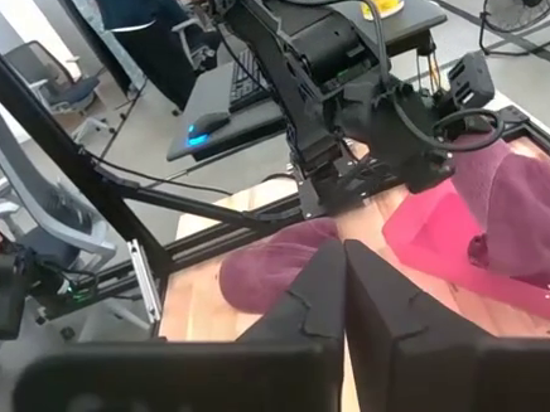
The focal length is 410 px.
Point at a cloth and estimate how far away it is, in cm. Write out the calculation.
Position in the image: (261, 267)
Opposite edges: (228, 302), (308, 220)
Size in pixels = sqrt((308 - 228)^2 + (302 - 220)^2) = 115 px
True size: about 18.9 cm
Distance = focal length * true size / size in pixels = 410 * 18.9 / 115 = 67.4 cm
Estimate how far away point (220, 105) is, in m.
1.212
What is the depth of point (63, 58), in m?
4.710
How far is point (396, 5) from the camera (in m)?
1.036
